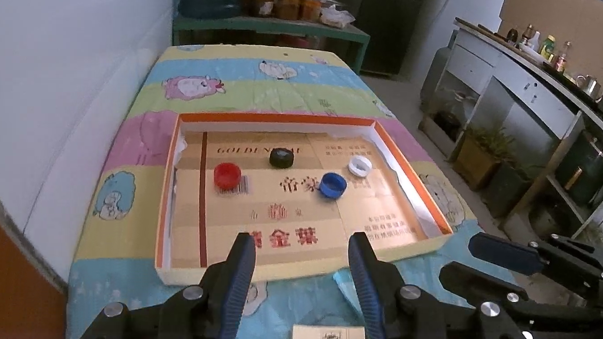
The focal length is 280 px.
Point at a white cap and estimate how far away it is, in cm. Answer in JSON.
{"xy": [360, 166], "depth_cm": 36.2}
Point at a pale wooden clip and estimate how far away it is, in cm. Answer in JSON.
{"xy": [329, 336], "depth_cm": 18.5}
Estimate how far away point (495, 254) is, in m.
0.146
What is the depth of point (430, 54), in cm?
202.5
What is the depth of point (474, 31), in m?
1.081
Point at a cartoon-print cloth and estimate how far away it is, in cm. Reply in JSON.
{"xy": [199, 89], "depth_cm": 46.7}
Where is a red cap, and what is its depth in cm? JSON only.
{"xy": [226, 175], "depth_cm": 29.1}
